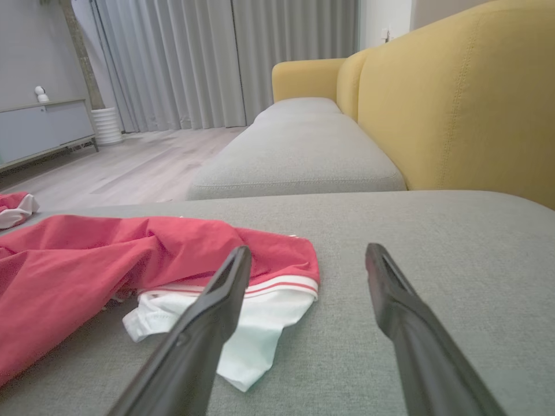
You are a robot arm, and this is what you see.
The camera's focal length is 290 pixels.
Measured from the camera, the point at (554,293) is 8.9 inches away.
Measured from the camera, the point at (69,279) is 8.8 inches away.
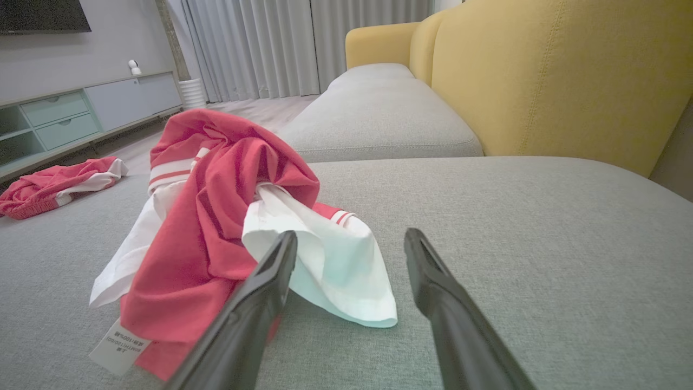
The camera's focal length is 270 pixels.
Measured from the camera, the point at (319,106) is 38.0 inches away.
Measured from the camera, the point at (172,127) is 8.6 inches away.
